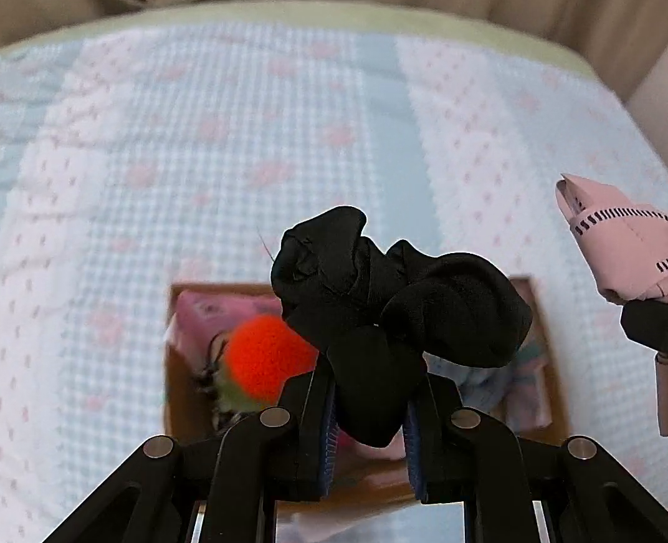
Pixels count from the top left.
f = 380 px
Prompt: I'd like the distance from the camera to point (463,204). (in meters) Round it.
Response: about 0.49 m

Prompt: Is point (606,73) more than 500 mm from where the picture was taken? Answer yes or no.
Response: yes

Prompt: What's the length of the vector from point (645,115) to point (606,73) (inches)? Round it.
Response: about 6 in

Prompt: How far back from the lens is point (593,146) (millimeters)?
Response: about 576 mm

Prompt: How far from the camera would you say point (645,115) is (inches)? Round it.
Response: about 28 in

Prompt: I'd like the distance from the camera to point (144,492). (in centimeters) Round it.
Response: about 6 cm

